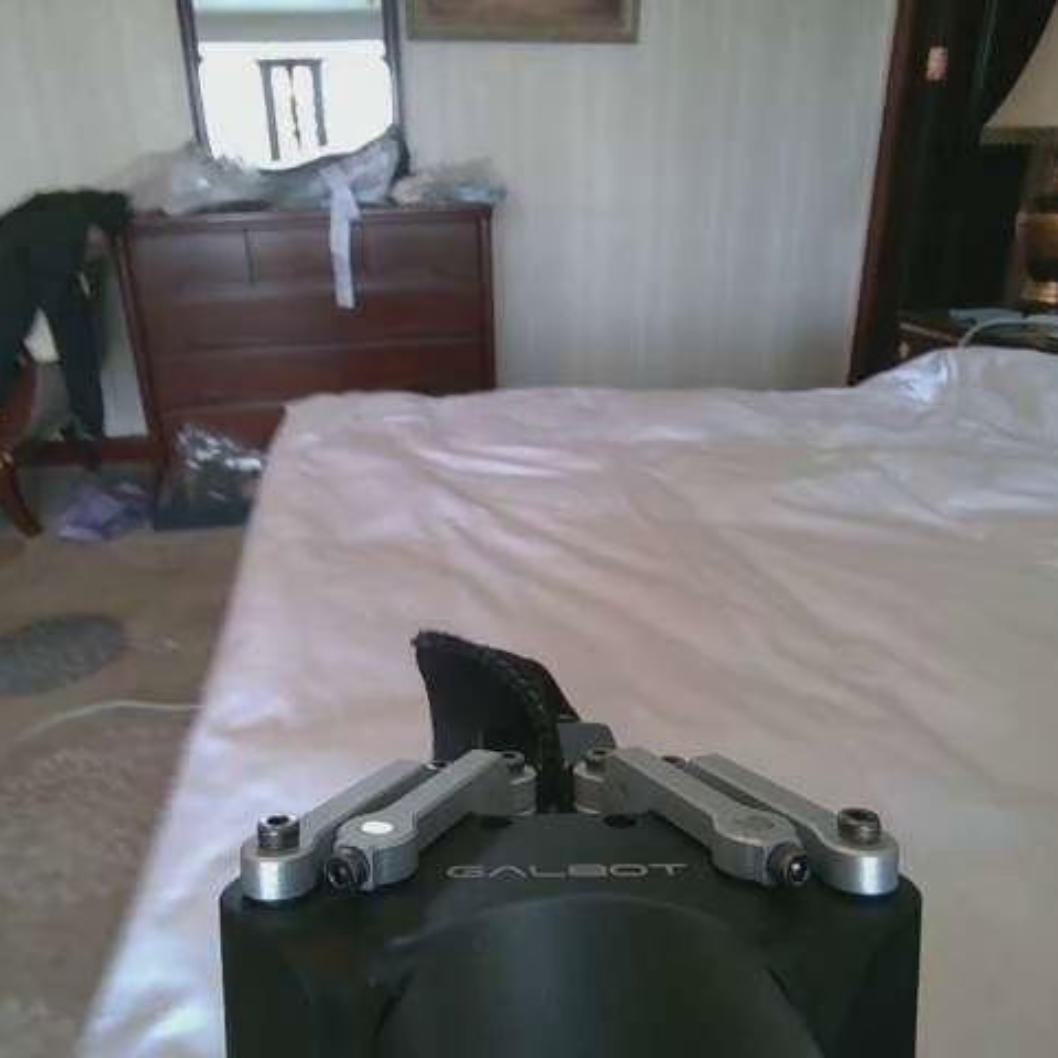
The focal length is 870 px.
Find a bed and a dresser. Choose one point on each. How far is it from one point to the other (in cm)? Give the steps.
Bed: pixel (710, 574), depth ≈ 82.7 cm
Dresser: pixel (314, 309), depth ≈ 277.7 cm
Offset in the image plane ≈ 109.9 cm
Depth offset = 277.7 - 82.7 = 195.0 cm
Distance = sqrt(offset in the image plane^2 + depth offset^2) = sqrt(109.9^2 + 195.0^2) = 223.8 cm
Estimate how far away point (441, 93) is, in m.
3.032
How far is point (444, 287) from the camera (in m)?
2.816
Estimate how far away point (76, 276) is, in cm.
233.3
